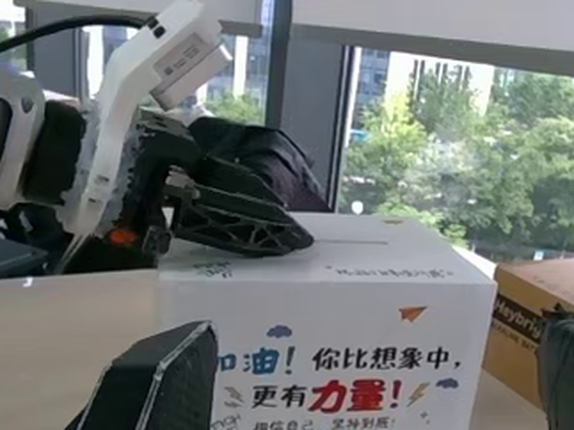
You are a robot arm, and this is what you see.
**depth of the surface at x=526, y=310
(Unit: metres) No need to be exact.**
0.51 metres.

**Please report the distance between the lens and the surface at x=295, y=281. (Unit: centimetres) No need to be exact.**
30 centimetres.

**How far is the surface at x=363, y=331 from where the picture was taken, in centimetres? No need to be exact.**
31 centimetres.

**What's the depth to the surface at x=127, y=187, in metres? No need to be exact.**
0.30 metres.

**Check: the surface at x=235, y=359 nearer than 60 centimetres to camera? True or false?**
True.

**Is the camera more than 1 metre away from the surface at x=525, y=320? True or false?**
False.

